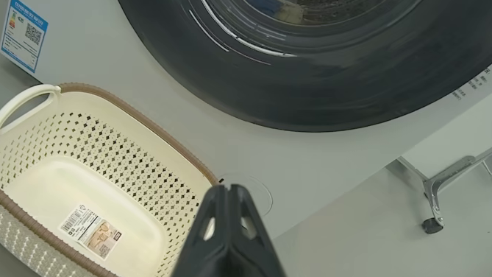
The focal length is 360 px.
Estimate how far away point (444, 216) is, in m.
1.313
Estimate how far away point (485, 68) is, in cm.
37.2
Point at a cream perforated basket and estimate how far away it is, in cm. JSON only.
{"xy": [84, 155], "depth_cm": 55.6}
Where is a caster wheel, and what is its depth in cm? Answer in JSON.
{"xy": [430, 225], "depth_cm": 114.3}
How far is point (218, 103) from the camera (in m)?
0.476
